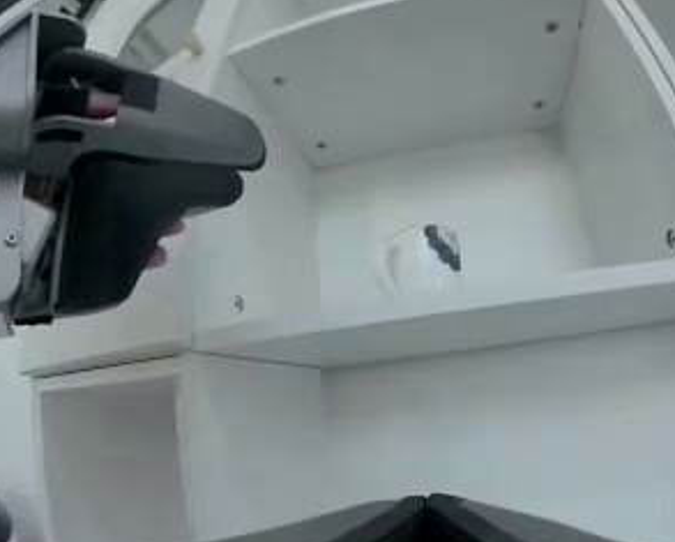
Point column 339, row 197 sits 54.7 cm from the camera.
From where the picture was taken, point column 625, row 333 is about 32.7 cm away.
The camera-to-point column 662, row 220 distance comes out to 20.7 cm.
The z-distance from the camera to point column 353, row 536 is 7.4 cm.
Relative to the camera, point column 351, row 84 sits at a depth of 41.2 cm.
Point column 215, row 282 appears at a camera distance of 30.5 cm.
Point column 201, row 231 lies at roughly 30.2 cm from the camera.
